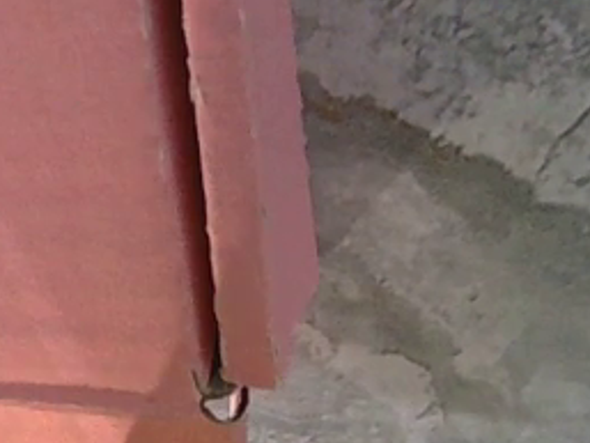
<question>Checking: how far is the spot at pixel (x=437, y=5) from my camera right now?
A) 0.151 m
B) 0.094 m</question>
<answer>B</answer>
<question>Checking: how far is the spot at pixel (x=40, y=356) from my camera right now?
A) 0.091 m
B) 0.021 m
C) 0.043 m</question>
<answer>A</answer>
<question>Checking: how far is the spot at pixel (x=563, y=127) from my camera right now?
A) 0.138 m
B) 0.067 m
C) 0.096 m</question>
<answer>C</answer>
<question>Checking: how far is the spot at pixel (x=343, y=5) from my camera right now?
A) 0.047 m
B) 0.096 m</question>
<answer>B</answer>
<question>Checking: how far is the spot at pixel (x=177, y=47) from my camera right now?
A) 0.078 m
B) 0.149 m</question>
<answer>A</answer>
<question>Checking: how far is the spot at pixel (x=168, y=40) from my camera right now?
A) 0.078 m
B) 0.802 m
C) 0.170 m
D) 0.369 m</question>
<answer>A</answer>
